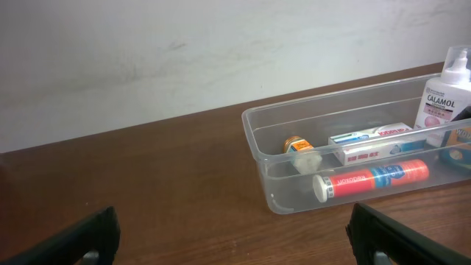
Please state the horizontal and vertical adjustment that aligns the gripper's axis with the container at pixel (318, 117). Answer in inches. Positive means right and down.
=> (5.0, 2.7)
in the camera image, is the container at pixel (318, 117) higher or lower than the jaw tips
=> higher
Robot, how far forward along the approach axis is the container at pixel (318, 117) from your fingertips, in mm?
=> 272
